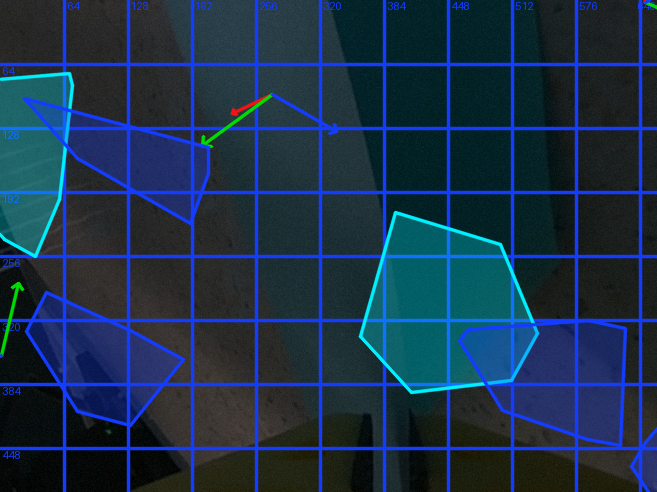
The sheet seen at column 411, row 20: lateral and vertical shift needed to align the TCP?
Right by 0.2 centimeters / up by 5.5 centimeters
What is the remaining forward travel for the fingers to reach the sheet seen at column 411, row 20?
0.8 centimeters
